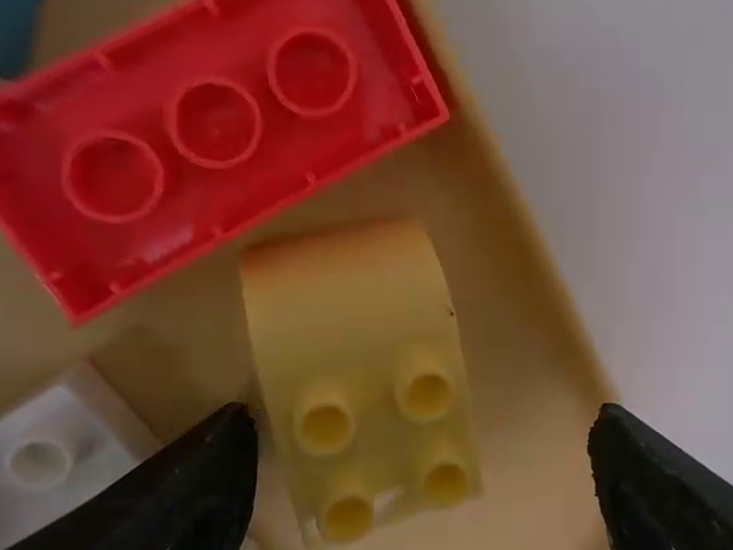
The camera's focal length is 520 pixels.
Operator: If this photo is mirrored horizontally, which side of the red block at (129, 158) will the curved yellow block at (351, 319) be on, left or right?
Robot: Left
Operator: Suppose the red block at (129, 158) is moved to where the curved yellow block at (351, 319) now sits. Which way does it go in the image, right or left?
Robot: Right
